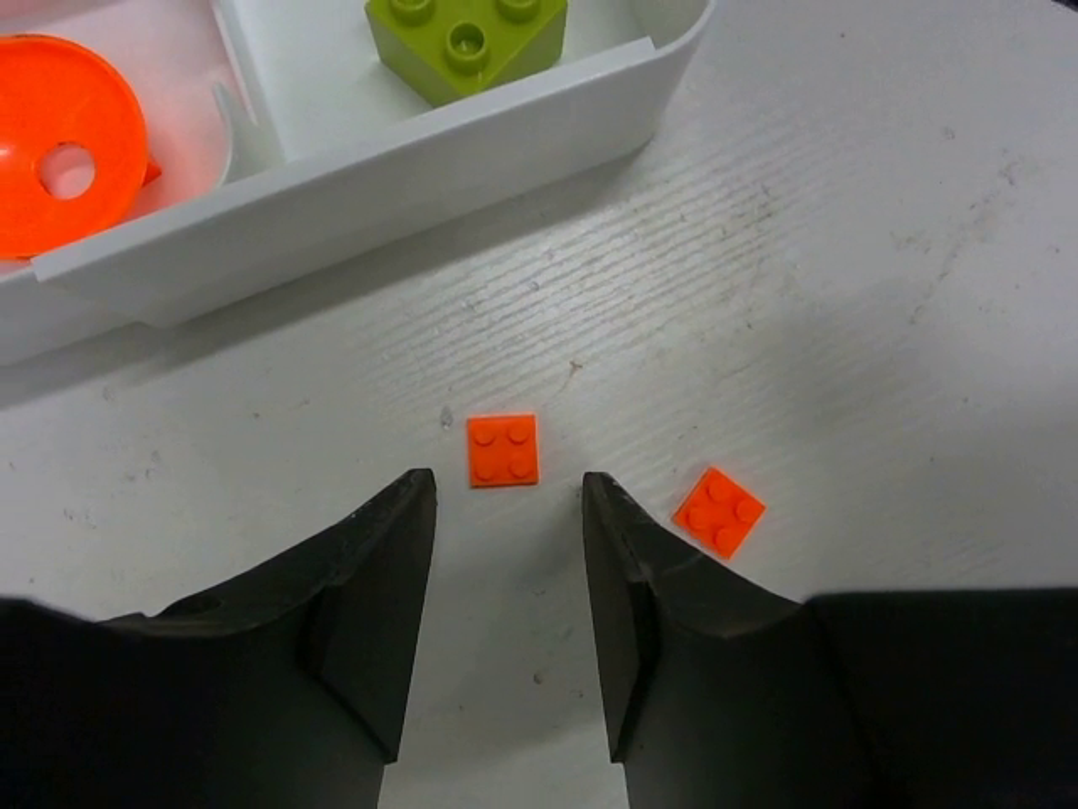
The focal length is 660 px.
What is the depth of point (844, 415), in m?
0.160
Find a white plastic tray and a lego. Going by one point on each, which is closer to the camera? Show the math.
White plastic tray: at (364, 150), depth ≈ 11.4 cm
Lego: at (455, 49), depth ≈ 14.0 cm
Compare the depths: 11.4 < 14.0
Answer: white plastic tray
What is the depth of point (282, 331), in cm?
15.5
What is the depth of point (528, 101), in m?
0.116
